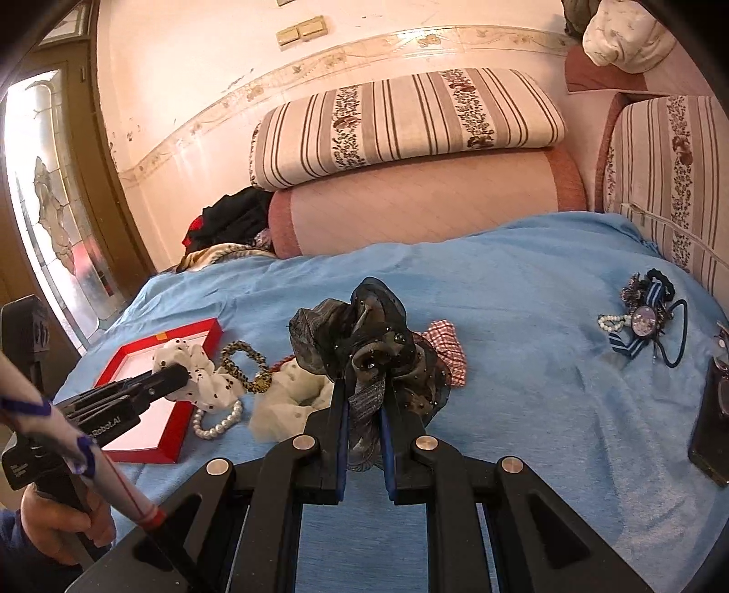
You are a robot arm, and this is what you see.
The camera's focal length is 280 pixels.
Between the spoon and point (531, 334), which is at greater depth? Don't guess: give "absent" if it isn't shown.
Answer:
absent
